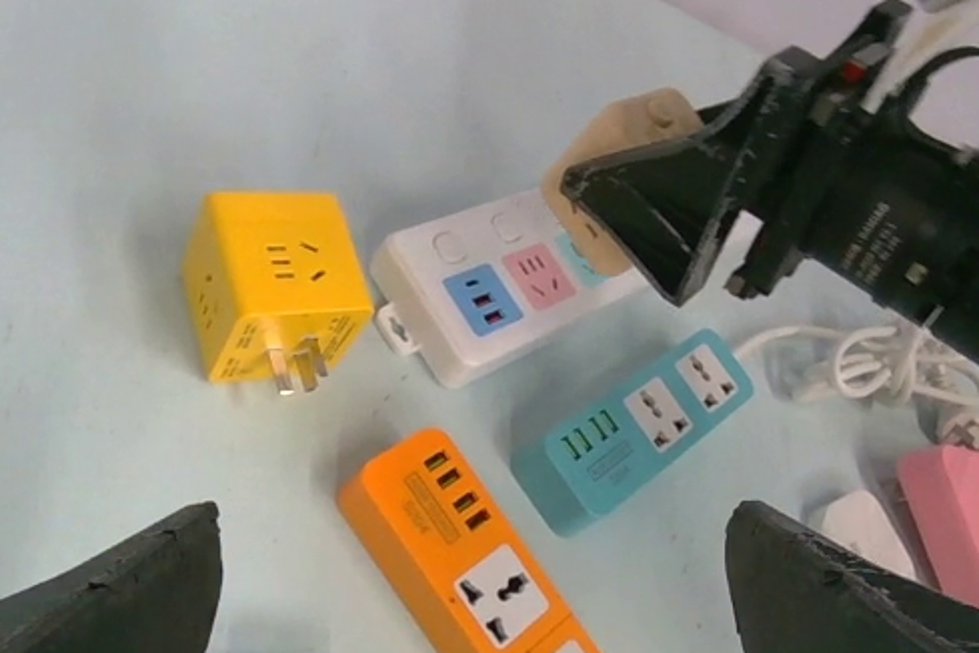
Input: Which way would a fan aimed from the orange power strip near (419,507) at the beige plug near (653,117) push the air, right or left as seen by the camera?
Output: right
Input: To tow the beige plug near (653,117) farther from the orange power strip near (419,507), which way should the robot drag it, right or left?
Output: right
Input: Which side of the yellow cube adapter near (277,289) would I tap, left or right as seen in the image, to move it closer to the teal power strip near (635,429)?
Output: left
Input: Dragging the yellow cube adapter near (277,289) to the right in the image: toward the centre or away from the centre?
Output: toward the centre
